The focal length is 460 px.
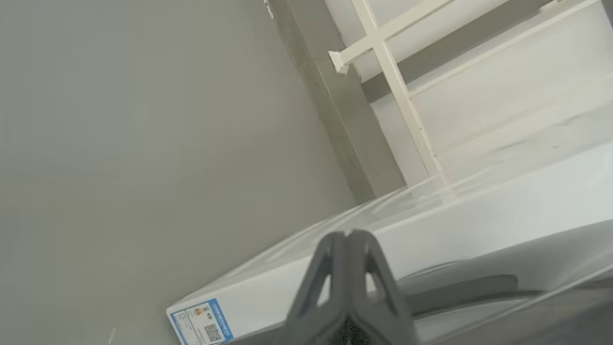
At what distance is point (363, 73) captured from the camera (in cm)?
146.4

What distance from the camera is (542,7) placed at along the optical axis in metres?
1.267

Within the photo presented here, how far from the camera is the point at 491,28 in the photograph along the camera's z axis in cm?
133.0

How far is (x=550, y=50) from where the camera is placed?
1.284 meters

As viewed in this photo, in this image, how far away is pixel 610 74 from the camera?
4.020 feet
